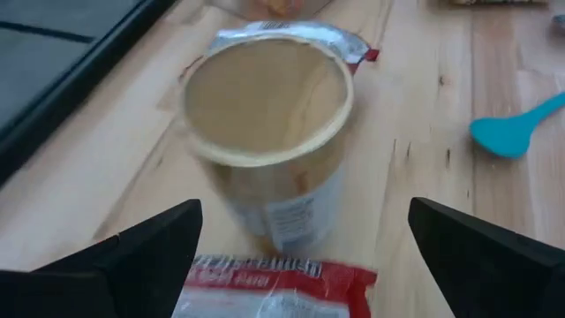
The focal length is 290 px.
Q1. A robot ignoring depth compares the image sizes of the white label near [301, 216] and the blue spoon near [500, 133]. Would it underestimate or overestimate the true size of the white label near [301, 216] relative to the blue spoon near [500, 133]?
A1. Overestimate.

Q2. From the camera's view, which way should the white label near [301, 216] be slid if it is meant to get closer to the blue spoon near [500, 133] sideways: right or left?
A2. Right.

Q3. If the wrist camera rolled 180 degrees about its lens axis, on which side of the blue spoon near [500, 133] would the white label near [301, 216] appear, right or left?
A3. Right.

